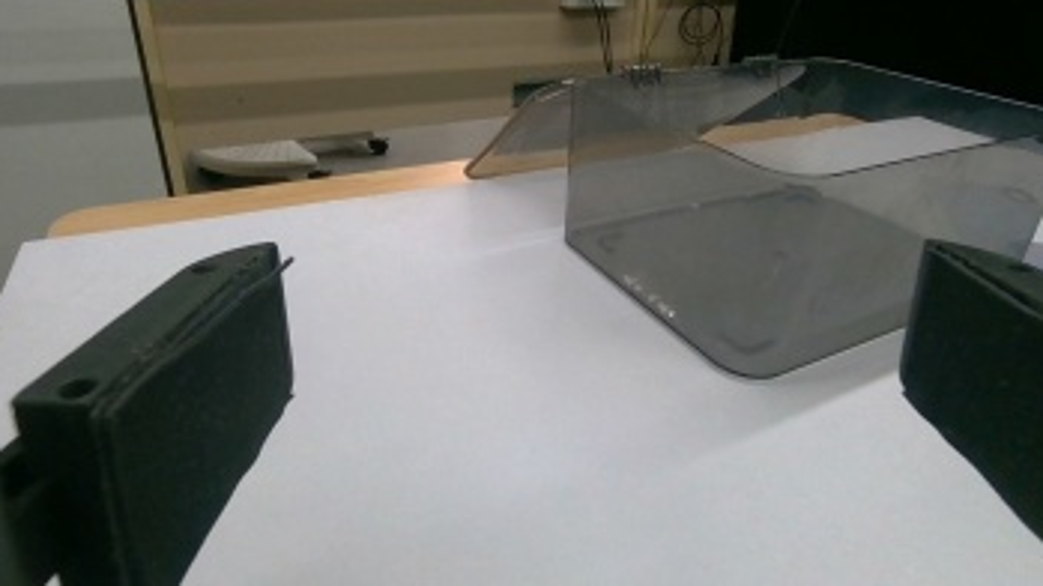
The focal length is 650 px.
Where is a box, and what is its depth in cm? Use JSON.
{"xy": [772, 174], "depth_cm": 24.8}
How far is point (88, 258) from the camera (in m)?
0.356
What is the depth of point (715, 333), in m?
0.291
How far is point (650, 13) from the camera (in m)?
1.688
